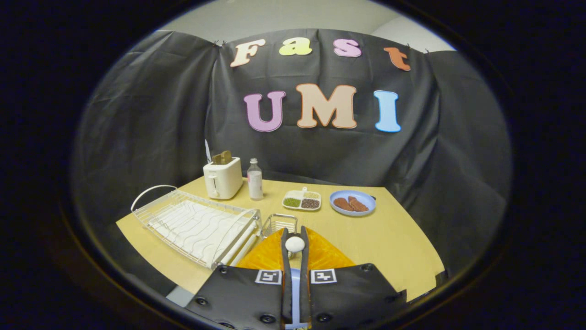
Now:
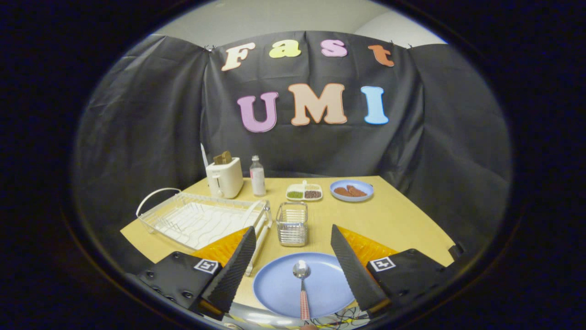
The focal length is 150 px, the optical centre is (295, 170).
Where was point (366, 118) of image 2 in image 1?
[377, 124]
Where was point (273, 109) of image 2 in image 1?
[279, 108]
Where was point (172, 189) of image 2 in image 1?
[168, 186]
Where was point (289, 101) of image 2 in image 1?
[296, 102]
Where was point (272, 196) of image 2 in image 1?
[269, 201]
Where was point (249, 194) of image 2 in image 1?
[246, 196]
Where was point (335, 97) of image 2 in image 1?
[346, 100]
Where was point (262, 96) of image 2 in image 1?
[269, 94]
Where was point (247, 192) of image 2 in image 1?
[245, 194]
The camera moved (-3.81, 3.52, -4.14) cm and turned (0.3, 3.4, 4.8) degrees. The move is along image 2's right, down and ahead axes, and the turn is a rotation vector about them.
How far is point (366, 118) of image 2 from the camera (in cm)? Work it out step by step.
In image 1: (377, 124)
Lens distortion: too large to triangulate
Depth ≈ 81.5 cm
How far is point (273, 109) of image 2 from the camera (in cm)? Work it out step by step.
In image 1: (279, 108)
Lens distortion: too large to triangulate
Depth ≈ 86.3 cm
